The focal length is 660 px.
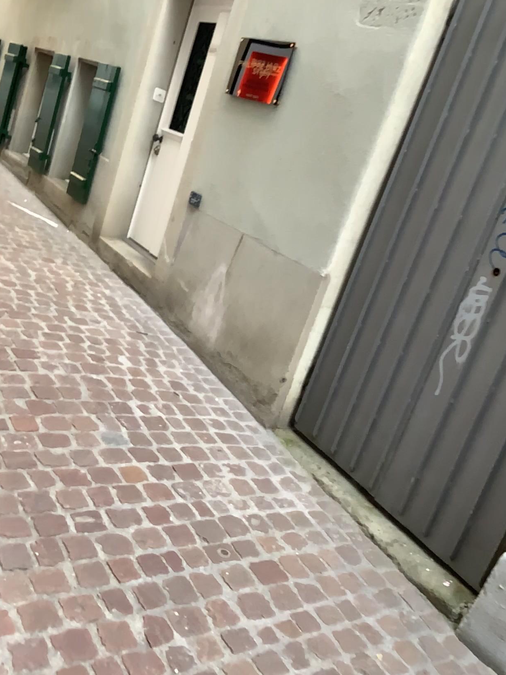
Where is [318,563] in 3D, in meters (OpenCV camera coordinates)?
(0.22, 0.76, 2.24)

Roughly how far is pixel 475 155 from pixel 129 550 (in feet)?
6.11

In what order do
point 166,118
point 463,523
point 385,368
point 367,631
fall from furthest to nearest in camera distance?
point 166,118
point 385,368
point 463,523
point 367,631

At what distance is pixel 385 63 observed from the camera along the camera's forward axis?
2701 millimetres

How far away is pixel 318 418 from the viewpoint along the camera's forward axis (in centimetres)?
298

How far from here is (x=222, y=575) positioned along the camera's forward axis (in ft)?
6.58

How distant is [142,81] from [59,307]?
196 centimetres

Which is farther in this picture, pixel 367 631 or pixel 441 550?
pixel 441 550

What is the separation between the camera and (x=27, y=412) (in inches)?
96.9

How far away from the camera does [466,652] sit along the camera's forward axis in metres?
2.07

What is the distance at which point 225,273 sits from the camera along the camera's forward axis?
3.49 m

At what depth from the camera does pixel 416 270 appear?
2648 millimetres

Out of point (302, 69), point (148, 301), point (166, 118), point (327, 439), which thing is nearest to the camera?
point (327, 439)

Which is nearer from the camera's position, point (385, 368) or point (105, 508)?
point (105, 508)

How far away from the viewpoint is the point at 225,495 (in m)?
2.43

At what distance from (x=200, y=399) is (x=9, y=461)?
45.1 inches

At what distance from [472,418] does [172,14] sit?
358 centimetres

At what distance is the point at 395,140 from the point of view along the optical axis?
278 centimetres

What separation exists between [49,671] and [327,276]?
1890 mm

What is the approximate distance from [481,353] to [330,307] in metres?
0.80

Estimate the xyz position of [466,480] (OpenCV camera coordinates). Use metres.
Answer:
(0.75, 0.50, 2.33)

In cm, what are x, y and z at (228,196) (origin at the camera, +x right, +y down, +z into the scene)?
(-13, -77, 354)
